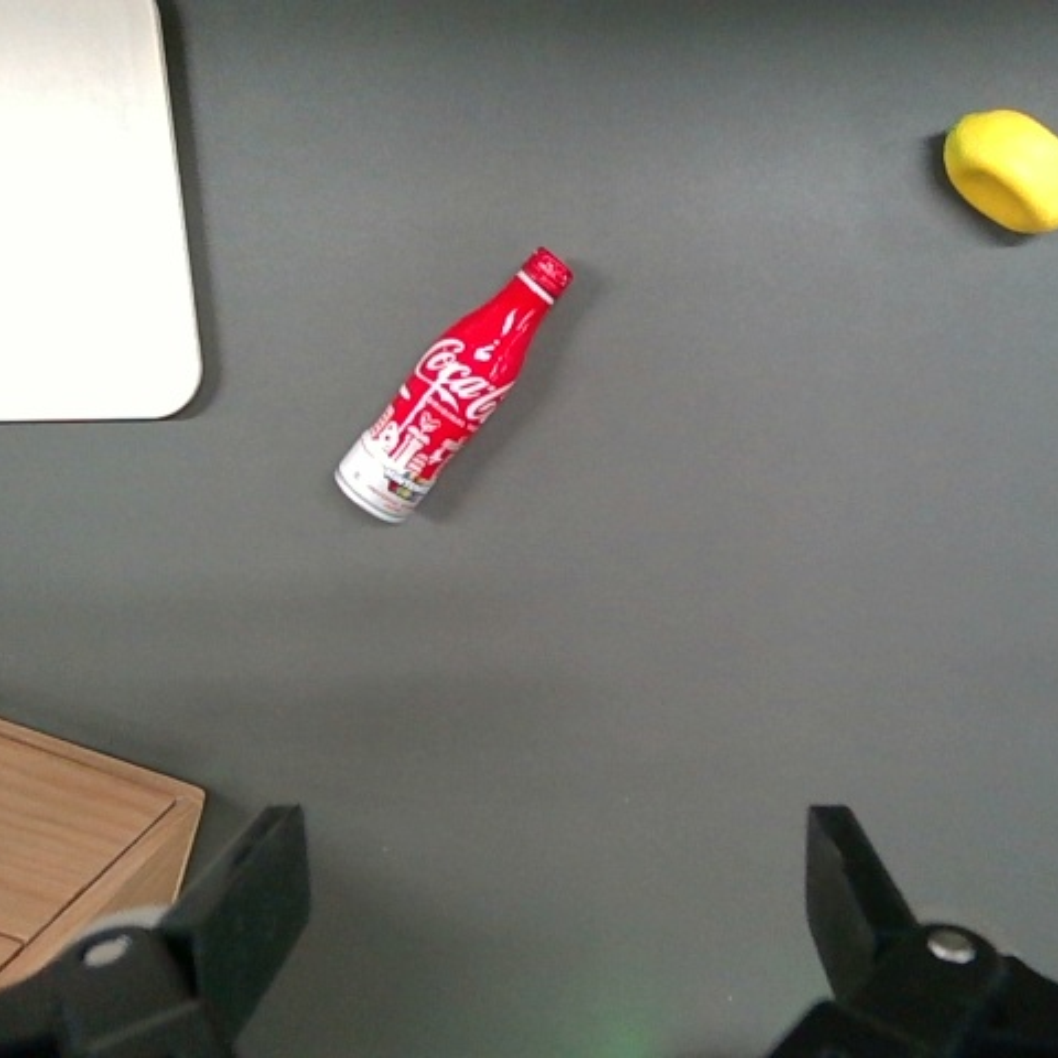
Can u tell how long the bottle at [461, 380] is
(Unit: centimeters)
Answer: 18.5
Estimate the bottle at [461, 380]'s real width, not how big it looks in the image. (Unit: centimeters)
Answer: 5.0
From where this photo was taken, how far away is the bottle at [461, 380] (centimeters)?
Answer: 49.2
